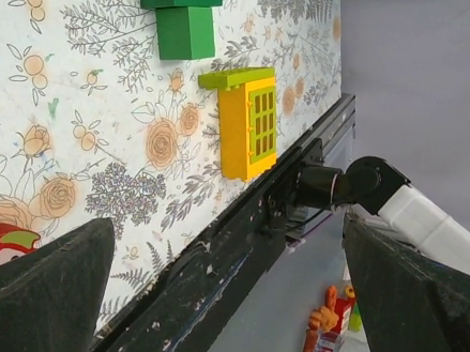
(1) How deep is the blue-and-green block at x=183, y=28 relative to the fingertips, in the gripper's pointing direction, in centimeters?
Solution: 20.5
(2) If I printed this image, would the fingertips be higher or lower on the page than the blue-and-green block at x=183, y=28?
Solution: lower
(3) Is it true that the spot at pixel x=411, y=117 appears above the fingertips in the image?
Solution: yes
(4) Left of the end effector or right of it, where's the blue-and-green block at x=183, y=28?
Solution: left
